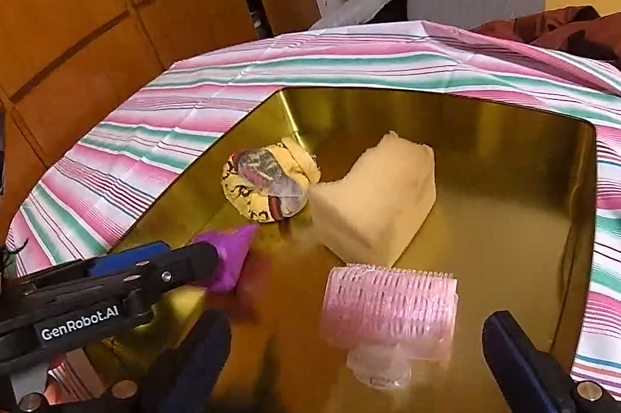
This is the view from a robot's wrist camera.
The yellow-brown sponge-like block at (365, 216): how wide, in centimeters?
6 centimeters
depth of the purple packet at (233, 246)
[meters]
0.22 meters
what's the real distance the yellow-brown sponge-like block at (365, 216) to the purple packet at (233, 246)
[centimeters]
9 centimeters
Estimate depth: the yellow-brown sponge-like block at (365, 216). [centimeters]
20 centimeters
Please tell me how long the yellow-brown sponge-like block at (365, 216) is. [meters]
0.08 meters
